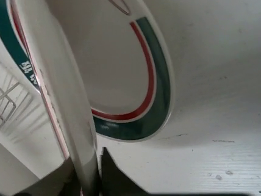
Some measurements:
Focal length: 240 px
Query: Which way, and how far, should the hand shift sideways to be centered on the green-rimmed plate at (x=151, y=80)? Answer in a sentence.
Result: Seen from the wrist camera, the green-rimmed plate at (x=151, y=80) is offset from the fingertips by 4.0 centimetres right.
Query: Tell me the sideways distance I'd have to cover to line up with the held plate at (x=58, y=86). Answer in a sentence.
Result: The TCP must translate sideways to align with the held plate at (x=58, y=86), by 1.3 centimetres left.
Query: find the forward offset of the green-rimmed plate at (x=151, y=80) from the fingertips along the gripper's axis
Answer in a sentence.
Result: The green-rimmed plate at (x=151, y=80) lies ahead of the gripper tips, along the gripper axis, by 5.0 centimetres.
